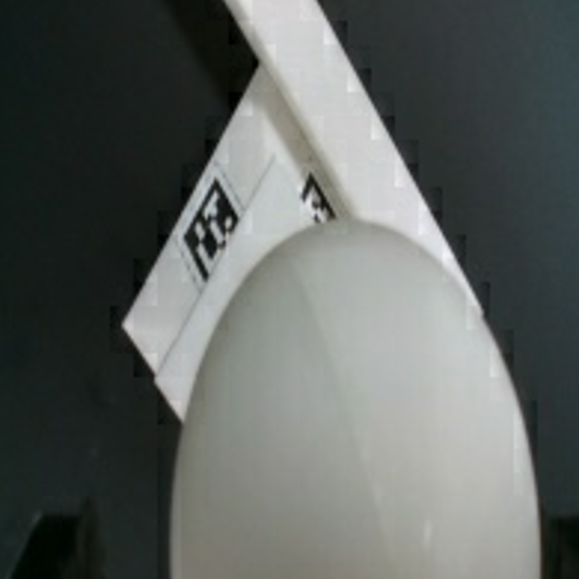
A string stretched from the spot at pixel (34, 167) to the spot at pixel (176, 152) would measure 58 mm.
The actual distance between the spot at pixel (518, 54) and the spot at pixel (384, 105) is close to 63 mm.
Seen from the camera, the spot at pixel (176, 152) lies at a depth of 201 mm.
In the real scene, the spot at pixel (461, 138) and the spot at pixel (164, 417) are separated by 152 mm, point to point.
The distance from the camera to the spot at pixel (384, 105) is 210 mm.
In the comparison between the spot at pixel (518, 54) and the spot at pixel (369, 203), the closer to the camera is the spot at pixel (369, 203).
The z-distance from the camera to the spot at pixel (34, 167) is 194 mm.
